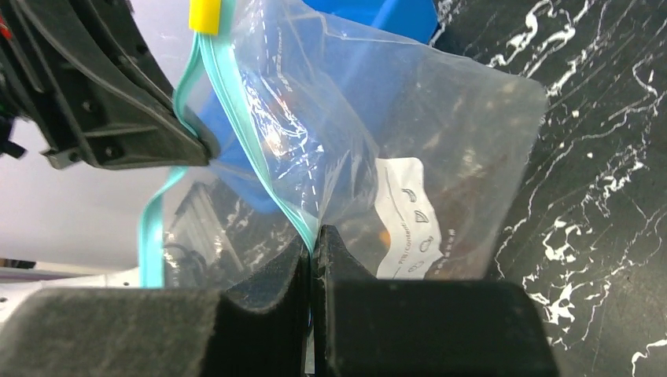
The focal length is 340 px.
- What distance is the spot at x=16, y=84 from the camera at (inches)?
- 7.4 in from the camera.
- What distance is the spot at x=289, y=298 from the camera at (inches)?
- 3.0 in from the camera.
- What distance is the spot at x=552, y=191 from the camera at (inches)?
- 13.3 in from the camera.
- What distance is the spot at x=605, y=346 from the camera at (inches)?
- 11.1 in from the camera.
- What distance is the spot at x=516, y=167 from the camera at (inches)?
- 14.4 in from the camera.
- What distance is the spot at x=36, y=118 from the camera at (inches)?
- 7.7 in from the camera.
